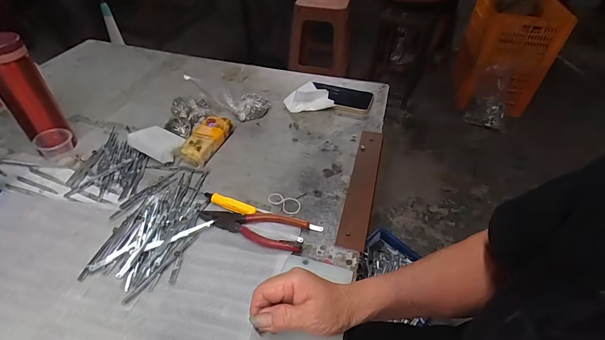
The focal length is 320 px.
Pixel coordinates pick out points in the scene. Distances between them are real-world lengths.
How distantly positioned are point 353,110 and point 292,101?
0.396 feet

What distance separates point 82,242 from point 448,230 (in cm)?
111.8

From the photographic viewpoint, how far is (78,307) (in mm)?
359

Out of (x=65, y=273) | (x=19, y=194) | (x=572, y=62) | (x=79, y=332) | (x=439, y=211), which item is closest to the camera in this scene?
(x=79, y=332)

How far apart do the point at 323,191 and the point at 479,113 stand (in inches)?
53.09

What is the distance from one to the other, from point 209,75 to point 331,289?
569 millimetres

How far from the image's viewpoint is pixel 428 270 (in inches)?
13.76

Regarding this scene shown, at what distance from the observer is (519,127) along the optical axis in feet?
4.977

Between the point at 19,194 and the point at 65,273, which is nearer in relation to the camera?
the point at 65,273

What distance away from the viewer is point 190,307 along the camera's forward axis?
0.363m

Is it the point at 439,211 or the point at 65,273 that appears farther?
the point at 439,211

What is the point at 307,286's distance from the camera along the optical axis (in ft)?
0.986

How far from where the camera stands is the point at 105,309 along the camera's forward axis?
0.359 m

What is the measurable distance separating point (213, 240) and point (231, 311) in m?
0.097

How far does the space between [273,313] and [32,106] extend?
0.476m

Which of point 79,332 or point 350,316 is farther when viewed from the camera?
point 79,332

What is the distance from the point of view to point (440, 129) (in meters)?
1.581

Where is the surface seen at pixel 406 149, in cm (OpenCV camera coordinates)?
(48.0, -9.3, 149.5)

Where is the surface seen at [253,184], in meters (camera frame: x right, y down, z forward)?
(-0.076, 0.023, 0.508)

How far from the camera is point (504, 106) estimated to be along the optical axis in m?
1.444

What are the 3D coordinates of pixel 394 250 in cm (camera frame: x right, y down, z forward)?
(30.3, 26.5, 106.4)

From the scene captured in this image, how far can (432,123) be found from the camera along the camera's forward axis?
1.690 m

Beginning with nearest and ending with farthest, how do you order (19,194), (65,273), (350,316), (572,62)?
(350,316) → (65,273) → (19,194) → (572,62)
